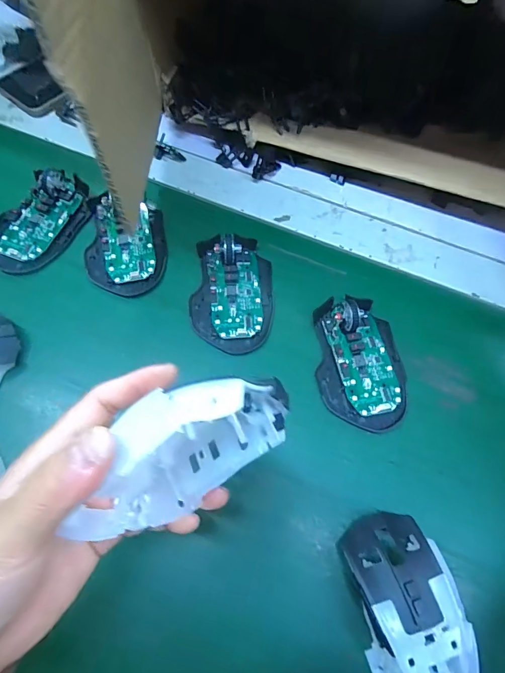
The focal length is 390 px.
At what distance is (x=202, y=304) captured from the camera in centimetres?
35.1

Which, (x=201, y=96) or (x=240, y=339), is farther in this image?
(x=201, y=96)

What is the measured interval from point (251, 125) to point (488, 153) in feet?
0.815

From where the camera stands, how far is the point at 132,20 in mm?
309

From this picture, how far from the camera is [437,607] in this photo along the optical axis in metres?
0.236

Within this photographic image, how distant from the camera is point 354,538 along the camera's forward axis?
0.889 feet

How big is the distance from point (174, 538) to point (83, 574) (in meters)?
0.107

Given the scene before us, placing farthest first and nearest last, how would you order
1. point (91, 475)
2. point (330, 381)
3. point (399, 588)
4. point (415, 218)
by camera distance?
point (415, 218)
point (330, 381)
point (399, 588)
point (91, 475)

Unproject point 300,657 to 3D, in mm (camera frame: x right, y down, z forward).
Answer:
(33, 223, 269)

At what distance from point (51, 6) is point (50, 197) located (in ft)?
0.673

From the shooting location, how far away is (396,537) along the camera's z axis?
0.264m

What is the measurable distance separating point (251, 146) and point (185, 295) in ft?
0.611

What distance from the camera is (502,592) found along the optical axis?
0.291 m

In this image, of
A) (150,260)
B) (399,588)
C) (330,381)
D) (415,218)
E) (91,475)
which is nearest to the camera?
(91,475)

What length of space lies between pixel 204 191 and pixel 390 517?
346 mm

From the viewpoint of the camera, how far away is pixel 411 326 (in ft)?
1.185

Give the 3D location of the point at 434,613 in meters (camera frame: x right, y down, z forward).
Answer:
(0.111, 0.169, 0.235)

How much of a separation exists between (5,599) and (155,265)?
27.4 centimetres

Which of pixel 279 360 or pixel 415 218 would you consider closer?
pixel 279 360

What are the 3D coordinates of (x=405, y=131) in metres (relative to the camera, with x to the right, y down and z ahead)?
(0.156, -0.209, 0.393)

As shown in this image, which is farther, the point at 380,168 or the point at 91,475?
the point at 380,168

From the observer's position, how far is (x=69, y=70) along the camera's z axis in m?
0.217

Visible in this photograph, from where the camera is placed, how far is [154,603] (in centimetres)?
27.2
